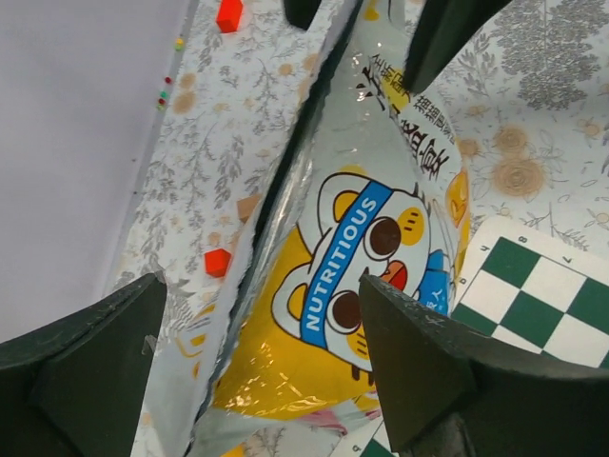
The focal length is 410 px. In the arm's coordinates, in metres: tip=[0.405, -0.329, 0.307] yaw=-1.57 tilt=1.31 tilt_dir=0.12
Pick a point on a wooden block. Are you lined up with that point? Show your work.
Wooden block: at (218, 257)
Spot straight below the gripper: (332, 329)
Offset right in the image ≈ -0.170 m
Offset up in the image ≈ 0.122 m
Image right, in the arm's axes = (cos(yaw), sin(yaw)) = (cos(-1.57), sin(-1.57)) = (0.001, -1.000)
Image up, in the arm's axes = (-sin(yaw), cos(yaw)) = (1.000, 0.001)
Move = offset right * image right + offset up * image up = -0.170 * (0.001, -1.000) + 0.122 * (1.000, 0.001) = (0.122, 0.170) m
Target = tip + move = (0.405, -0.329) + (0.122, 0.170) = (0.527, -0.159) m
Distance to move = sqrt(0.122^2 + 0.170^2) = 0.209 m
Lined up (within 0.02 m)? 0.209 >= 0.02, so no
